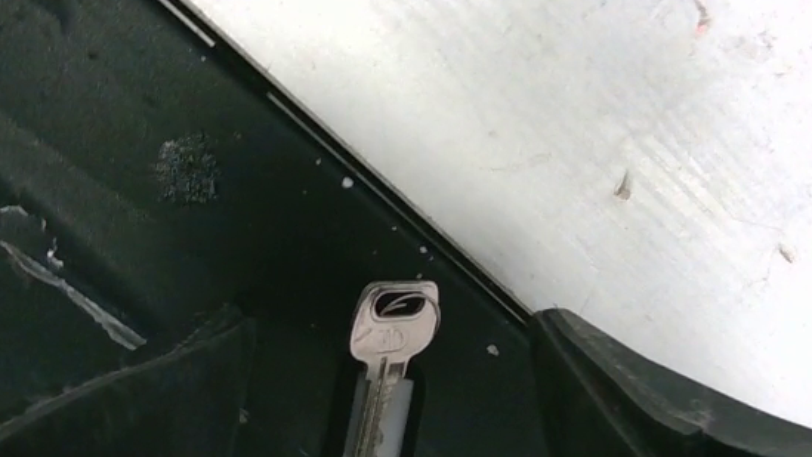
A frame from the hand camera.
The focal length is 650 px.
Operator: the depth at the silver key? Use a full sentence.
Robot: From where the picture was taken, the silver key is about 6.1in away.
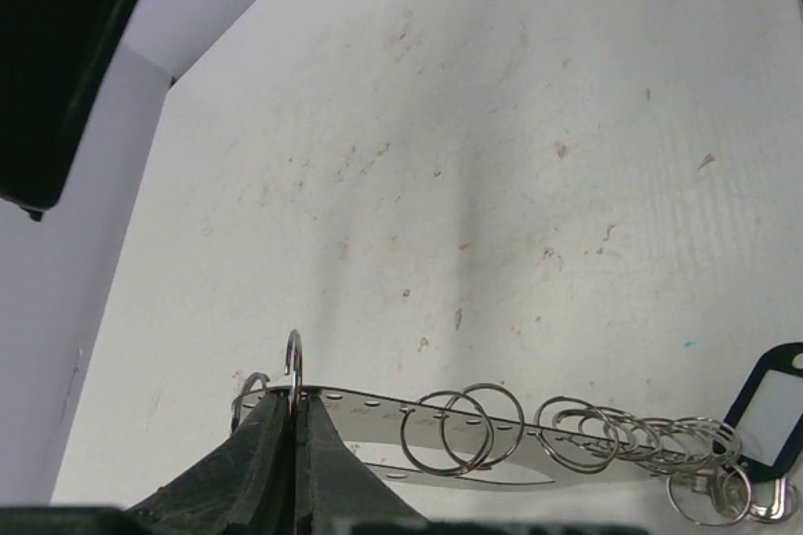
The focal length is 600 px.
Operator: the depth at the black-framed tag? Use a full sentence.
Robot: From where the picture was taken, the black-framed tag is about 7.5in away.
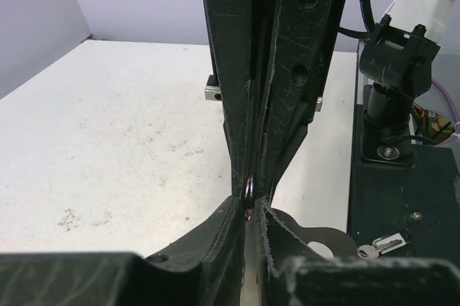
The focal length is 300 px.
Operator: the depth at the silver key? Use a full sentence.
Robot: From where the picture was taken, the silver key is about 13.0in away.
